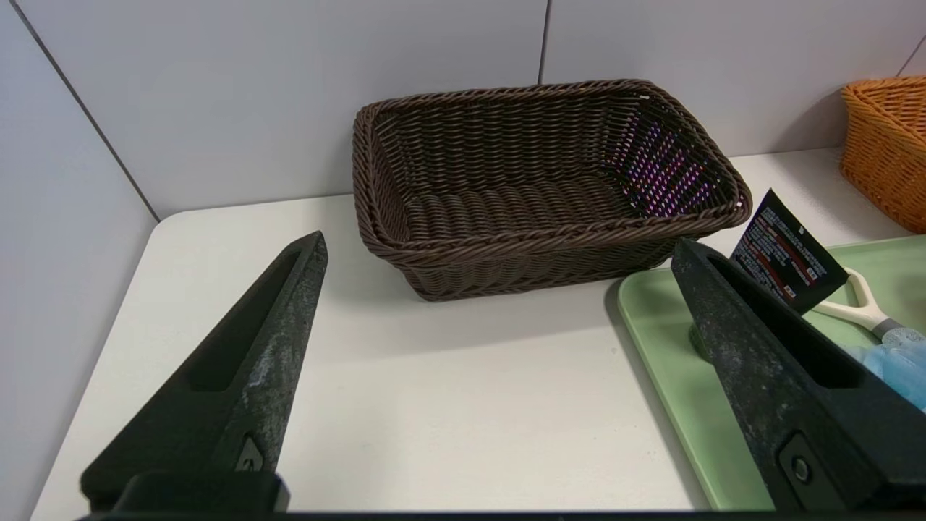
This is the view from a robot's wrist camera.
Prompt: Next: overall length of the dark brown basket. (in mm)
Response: 294

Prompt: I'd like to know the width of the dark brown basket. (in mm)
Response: 192

